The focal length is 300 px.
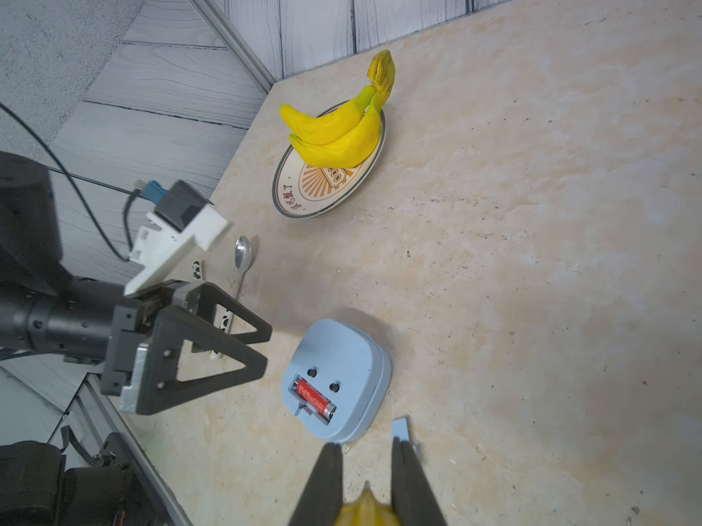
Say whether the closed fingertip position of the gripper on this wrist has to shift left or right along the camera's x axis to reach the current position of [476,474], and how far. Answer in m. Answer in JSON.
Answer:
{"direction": "right", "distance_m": 0.083}

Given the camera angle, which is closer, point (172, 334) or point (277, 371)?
point (172, 334)

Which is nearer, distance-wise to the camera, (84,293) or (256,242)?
(84,293)

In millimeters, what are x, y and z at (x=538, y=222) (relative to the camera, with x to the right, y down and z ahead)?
(163, -33, 250)

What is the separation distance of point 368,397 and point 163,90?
69.1cm

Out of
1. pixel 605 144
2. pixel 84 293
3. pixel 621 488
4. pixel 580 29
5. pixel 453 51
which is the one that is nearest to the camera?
pixel 621 488

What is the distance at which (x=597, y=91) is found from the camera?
27.2 cm

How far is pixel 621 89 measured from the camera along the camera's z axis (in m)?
0.26

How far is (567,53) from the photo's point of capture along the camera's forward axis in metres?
0.31

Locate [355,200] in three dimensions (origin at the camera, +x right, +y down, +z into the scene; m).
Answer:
(0.006, -0.075, 0.388)

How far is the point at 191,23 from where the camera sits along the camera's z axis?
0.64m

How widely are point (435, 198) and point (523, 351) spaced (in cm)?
17.0

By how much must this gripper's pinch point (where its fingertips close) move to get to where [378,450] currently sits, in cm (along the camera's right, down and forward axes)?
(1.8, 9.3, 14.9)

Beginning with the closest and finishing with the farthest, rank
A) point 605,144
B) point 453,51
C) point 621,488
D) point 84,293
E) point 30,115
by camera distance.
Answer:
point 621,488
point 84,293
point 605,144
point 453,51
point 30,115

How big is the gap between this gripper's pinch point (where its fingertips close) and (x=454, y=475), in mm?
160

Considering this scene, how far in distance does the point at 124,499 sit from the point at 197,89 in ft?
2.24

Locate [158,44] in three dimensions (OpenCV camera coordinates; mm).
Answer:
(-369, -391, 611)

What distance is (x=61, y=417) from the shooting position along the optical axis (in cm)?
54.6

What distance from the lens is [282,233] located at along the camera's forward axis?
1.460ft

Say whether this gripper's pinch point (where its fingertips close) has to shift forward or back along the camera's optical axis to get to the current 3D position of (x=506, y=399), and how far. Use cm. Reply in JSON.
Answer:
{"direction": "forward", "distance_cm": 11.6}

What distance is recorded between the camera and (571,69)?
29.7 centimetres

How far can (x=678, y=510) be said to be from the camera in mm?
143

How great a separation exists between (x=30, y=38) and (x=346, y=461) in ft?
2.39

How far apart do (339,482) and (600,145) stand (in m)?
0.32

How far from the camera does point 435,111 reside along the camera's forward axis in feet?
1.24

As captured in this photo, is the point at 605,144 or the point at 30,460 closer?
the point at 605,144

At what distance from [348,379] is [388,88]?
33.5 centimetres
